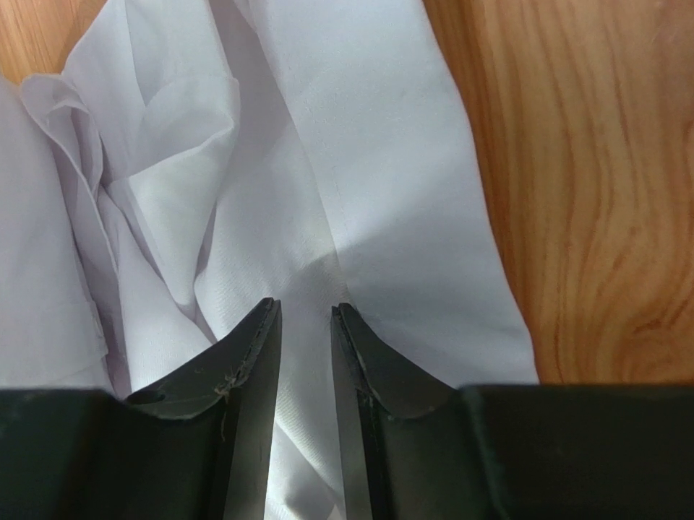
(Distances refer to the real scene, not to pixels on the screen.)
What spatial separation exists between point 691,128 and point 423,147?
5.1 cm

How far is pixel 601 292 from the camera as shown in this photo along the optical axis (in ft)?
0.34

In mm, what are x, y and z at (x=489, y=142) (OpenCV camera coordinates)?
(33, -28, 112)

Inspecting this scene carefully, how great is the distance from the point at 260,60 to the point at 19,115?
0.364 feet

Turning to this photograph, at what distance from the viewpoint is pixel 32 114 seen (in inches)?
7.12

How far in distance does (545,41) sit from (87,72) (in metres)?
0.20

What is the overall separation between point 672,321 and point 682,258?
0.01m

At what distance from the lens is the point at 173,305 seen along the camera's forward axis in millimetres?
190

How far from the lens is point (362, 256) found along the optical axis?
13.4 centimetres

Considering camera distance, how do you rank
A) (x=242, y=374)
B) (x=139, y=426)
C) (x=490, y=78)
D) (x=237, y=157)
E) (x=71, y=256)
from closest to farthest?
(x=139, y=426) → (x=242, y=374) → (x=490, y=78) → (x=237, y=157) → (x=71, y=256)

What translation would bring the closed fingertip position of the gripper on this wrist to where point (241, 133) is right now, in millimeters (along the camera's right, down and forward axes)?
(-21, -59, 5)

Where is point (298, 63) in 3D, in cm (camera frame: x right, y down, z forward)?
(-1.4, -5.6, 13.2)

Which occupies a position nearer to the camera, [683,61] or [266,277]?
[683,61]

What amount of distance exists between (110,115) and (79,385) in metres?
0.12

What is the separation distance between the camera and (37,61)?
0.29m

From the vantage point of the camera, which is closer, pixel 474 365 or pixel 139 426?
pixel 139 426

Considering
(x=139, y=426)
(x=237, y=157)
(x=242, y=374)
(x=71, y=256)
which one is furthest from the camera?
(x=71, y=256)

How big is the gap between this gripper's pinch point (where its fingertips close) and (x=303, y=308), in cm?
0.6

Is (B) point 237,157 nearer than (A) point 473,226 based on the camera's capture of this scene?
No

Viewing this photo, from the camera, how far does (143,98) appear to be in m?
0.18

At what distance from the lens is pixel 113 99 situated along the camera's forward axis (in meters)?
0.20

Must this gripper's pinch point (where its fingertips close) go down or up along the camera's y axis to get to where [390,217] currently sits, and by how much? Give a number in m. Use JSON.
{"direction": "up", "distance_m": 0.028}

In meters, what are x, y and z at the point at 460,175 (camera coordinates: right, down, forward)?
(0.027, -0.020, 0.113)

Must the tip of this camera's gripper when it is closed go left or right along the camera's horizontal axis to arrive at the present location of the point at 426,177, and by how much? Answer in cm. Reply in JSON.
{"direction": "right", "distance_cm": 3.4}

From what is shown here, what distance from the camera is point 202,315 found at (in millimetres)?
186

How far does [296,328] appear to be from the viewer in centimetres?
15.8

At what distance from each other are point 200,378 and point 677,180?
96 mm
